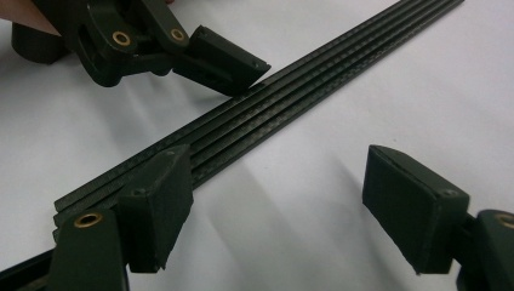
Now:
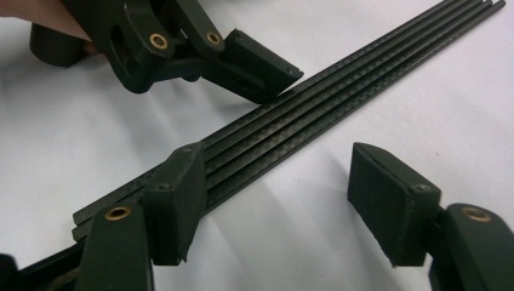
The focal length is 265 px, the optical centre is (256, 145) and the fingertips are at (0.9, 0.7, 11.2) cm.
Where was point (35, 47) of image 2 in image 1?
[17, 46]
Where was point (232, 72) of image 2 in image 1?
[198, 66]
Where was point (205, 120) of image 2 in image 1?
[181, 112]
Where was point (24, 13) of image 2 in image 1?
[3, 13]
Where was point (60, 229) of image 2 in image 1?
[42, 216]
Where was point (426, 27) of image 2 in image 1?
[391, 20]
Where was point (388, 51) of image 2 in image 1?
[354, 44]
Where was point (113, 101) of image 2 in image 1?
[94, 96]
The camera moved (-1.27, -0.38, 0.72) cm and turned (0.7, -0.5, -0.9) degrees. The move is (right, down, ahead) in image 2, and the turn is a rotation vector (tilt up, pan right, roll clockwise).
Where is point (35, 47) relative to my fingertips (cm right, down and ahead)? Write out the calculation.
Match in image 1: (17, 46)
Lens distortion: small
Without the rotation = (17, 46) rotated by (-0.7, 0.5, 0.9) degrees = (24, 47)
Shift in x = 24 - 35 = -11 px
Pixels from centre = 24 - 256 = -232 px
Depth = (focal length * move right - pixels from centre * move ahead) / shift = (265 * (-1.27) - (-232) * 0.72) / (-11) = (-336.55 - (-167.04)) / (-11) = -169.51 / (-11) = 15.4 cm
Right of the camera ~ -13.0 cm
Down from the camera ~ -5.8 cm
From the fingertips = (right, down, depth) - fingertips = (-13.0, -5.8, 15.4) - (0.9, 0.7, 11.2) = (-13.9, -6.5, 4.2) cm
Between the fingers? no
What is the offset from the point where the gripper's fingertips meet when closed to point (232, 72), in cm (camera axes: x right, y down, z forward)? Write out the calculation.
Match in image 1: (198, 66)
Lens distortion: small
Without the rotation = (198, 66) rotated by (-0.7, 0.5, 0.9) degrees = (202, 69)
Shift in x = 202 - 232 = -30 px
Pixels from centre = 202 - 256 = -54 px
Depth = (focal length * move right - pixels from centre * move ahead) / shift = (265 * (-1.27) - (-54) * 0.72) / (-30) = (-336.55 - (-38.88)) / (-30) = -297.67 / (-30) = 9.9 cm
Right of the camera = (x - centre x) * depth / focal length = (232 - 256) * 9.9 / 265 = -0.9 cm
Down from the camera = (y - centre y) * depth / focal length = (72 - 145) * 9.9 / 265 = -2.7 cm
From the fingertips = (right, down, depth) - fingertips = (-0.9, -2.7, 9.9) - (0.9, 0.7, 11.2) = (-1.8, -3.4, -1.3) cm
Between the fingers? no
